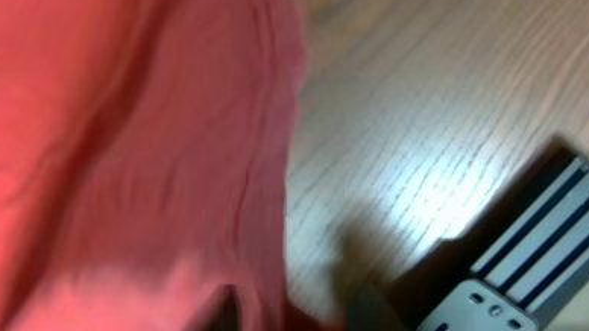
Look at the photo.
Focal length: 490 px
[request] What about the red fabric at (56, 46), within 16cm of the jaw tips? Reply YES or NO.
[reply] NO.
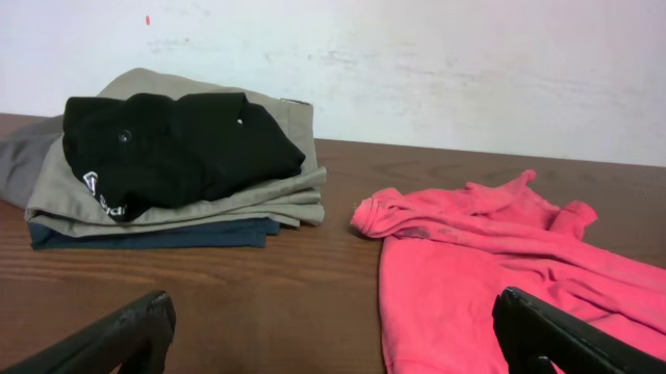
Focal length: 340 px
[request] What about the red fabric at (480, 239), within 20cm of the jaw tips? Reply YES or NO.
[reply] NO.
